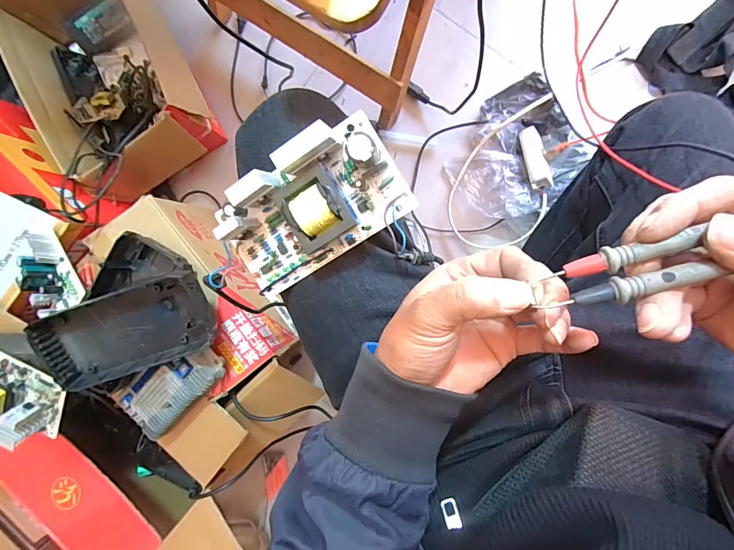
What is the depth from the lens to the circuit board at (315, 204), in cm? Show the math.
Edges: (217, 239), (379, 138)
Actual span across the line of sight ≈ 15.4 cm
Span in the image = √((379 − 217)² + (239 − 138)²) = 191 px
Focal length ≈ 380 px
Depth = focal length × actual span / span in the image = 380 × 15.4 / 191 = 30.6 cm
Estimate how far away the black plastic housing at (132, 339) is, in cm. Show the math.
Edges: (41, 363), (212, 305)
Actual span across the line of sight ≈ 23.9 cm
Span in the image = √((212 − 41)² + (363 − 305)²) = 181 px
Depth = focal length × actual span / span in the image = 380 × 23.9 / 181 = 50.2 cm
